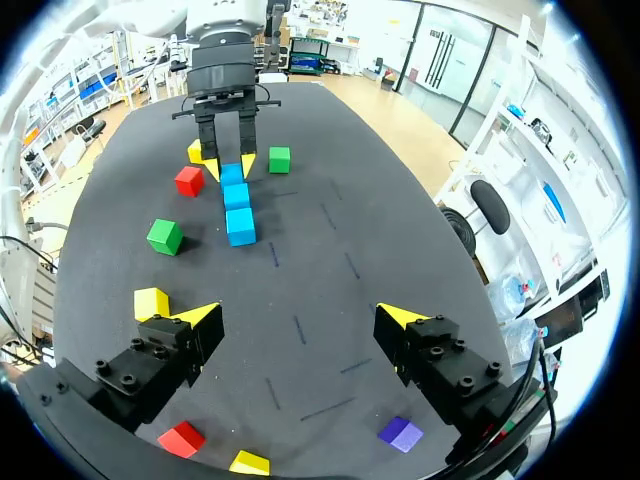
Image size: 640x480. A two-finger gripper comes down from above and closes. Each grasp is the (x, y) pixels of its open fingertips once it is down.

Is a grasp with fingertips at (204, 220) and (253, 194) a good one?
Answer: No

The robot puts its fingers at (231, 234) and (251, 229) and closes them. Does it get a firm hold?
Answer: No

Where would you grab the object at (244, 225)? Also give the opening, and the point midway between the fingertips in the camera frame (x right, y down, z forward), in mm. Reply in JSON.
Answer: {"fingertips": [[221, 234], [263, 228]], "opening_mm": 51, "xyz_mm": [-76, -2, 240]}

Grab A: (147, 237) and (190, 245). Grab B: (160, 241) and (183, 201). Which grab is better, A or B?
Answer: A

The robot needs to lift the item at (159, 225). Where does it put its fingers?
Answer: [[151, 267], [188, 218]]

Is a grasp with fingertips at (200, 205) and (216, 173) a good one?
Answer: No

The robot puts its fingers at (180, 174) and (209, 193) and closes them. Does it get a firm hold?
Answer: Yes

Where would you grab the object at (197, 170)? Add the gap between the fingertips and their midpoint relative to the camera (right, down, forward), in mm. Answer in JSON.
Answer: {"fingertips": [[185, 202], [205, 171]], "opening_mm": 65, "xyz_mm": [-160, -69, 270]}

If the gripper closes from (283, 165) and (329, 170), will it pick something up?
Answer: No

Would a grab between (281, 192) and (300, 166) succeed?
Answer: No

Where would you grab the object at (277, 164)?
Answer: [[262, 164], [295, 164]]

